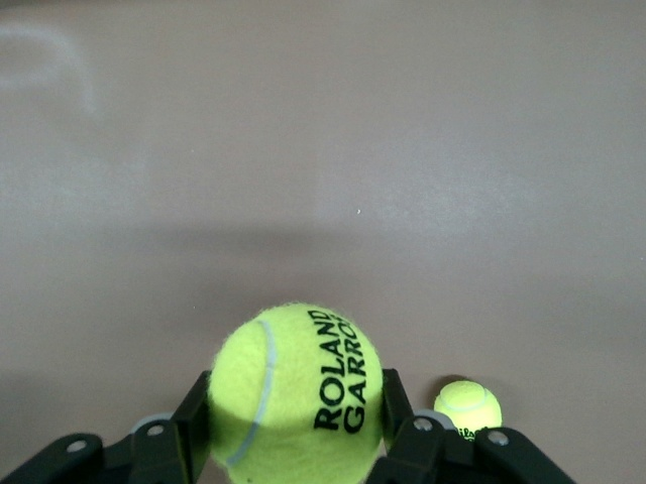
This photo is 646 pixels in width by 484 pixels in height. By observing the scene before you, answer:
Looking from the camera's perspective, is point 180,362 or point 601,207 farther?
point 180,362

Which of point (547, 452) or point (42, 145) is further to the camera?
point (42, 145)

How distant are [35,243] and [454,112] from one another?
53.0cm

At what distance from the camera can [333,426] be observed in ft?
0.38

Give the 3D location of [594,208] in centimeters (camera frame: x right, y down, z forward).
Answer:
(29.3, -3.9, 42.3)

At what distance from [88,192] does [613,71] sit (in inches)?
24.10

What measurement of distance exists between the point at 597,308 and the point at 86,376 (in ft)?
2.02

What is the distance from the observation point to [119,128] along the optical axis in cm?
46.6

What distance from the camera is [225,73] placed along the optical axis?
45.0 centimetres

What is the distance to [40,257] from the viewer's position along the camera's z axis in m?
0.49

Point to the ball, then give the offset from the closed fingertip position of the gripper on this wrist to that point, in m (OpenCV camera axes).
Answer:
(297, 388), offset (0.002, -0.016, -0.048)

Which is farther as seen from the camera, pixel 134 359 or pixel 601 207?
pixel 134 359

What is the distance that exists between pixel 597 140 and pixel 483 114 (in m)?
0.12

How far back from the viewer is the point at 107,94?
465 millimetres

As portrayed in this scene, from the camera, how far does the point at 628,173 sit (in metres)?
0.42

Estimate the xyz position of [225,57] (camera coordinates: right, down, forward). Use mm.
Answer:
(-115, -215, 449)

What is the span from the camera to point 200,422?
0.13 m

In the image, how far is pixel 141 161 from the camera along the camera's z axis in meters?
0.47
